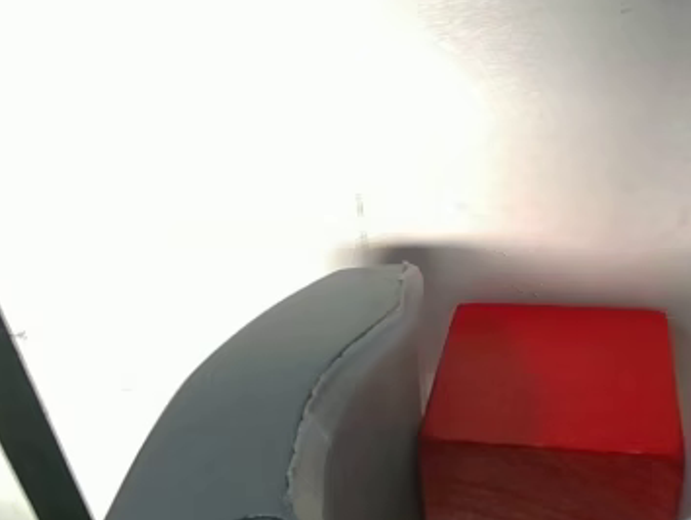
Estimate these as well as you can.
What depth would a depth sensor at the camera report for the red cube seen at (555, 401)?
11.7 cm.
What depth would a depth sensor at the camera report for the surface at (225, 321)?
16.8 cm.
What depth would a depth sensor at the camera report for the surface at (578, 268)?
13.9 cm.
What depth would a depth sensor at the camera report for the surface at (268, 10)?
13.3 cm.
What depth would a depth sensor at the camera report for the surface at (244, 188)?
15.1 cm.
